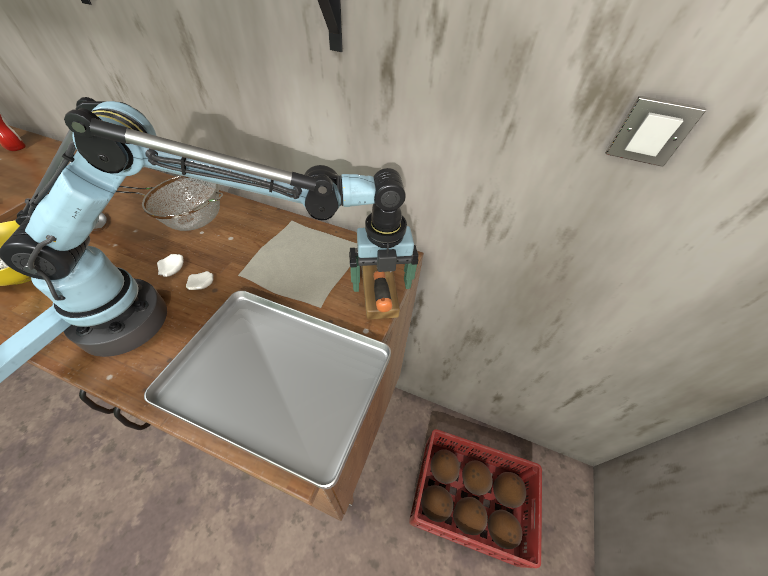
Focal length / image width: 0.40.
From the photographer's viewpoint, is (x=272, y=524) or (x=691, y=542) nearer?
(x=691, y=542)

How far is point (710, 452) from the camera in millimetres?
857

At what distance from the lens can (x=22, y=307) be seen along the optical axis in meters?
0.681

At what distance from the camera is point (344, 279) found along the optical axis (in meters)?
0.771

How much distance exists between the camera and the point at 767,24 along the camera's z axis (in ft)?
1.256

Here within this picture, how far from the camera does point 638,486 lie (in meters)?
1.064

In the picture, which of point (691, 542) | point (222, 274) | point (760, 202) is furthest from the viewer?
point (691, 542)

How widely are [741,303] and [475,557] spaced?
109.9cm

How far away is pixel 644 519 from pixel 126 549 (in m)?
1.665

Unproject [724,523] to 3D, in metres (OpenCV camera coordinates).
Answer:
(0.787, 0.544, 0.763)

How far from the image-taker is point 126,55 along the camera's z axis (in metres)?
0.753

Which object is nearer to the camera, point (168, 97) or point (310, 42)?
point (310, 42)

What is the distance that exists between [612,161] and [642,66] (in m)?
0.134

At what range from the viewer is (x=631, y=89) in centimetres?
46.8

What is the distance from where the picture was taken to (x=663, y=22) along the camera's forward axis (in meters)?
0.412

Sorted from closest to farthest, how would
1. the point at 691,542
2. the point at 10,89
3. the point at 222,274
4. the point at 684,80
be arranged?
the point at 684,80
the point at 222,274
the point at 691,542
the point at 10,89

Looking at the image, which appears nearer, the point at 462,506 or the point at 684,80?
the point at 684,80

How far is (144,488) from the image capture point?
122.3 centimetres

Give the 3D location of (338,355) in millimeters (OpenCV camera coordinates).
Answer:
(-89, 131, 643)

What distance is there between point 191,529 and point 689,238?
162.9 centimetres

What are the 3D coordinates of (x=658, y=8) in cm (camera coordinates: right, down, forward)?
(33.7, -34.3, 40.5)

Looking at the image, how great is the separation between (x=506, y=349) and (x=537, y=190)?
21.23 inches

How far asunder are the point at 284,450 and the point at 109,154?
466mm
